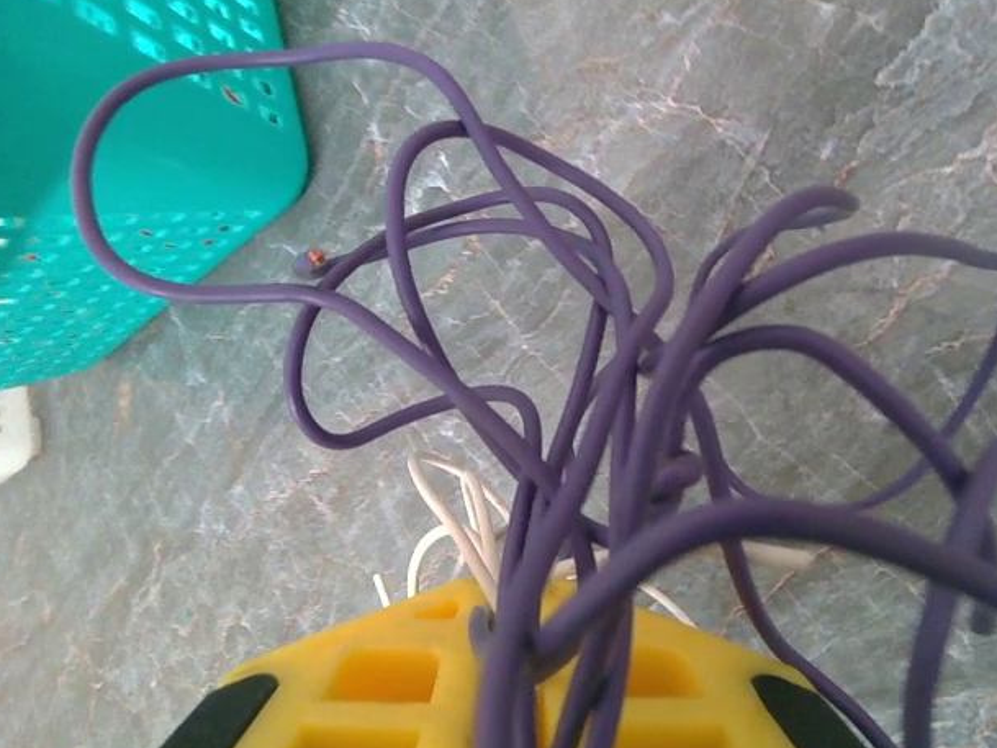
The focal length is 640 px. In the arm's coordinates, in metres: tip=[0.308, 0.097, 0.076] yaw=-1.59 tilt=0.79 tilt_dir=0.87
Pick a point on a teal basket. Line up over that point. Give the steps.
Teal basket: at (202, 157)
Spot straight below the gripper: (683, 525)
Gap right in the image ≈ -0.116 m
Gap up in the image ≈ 0.093 m
Image right, in the arm's axes = (cos(yaw), sin(yaw)) = (cos(-1.59), sin(-1.59)) = (-0.019, -1.000)
Image up, in the arm's axes = (-sin(yaw), cos(yaw)) = (1.000, -0.019)
Move = gap right × image right + gap up × image up = -0.116 × (-0.019, -1.000) + 0.093 × (1.000, -0.019) = (0.095, 0.114) m
New position = tip + move = (0.308, 0.097) + (0.095, 0.114) = (0.403, 0.211) m
Length of the move = √(0.095² + 0.114²) = 0.148 m
Already lined up (within 0.02 m)? 0.148 ≥ 0.02, so no
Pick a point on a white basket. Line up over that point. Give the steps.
White basket: at (9, 426)
Spot straight below the gripper: (683, 525)
Gap right in the image ≈ -0.368 m
Gap up in the image ≈ 0.004 m
Image right, in the arm's axes = (cos(yaw), sin(yaw)) = (cos(-1.59), sin(-1.59)) = (-0.019, -1.000)
Image up, in the arm's axes = (-sin(yaw), cos(yaw)) = (1.000, -0.019)
Move = gap right × image right + gap up × image up = -0.368 × (-0.019, -1.000) + 0.004 × (1.000, -0.019) = (0.011, 0.368) m
New position = tip + move = (0.308, 0.097) + (0.011, 0.368) = (0.319, 0.465) m
Length of the move = √(0.011² + 0.368²) = 0.368 m
Already lined up (within 0.02 m)? 0.368 ≥ 0.02, so no
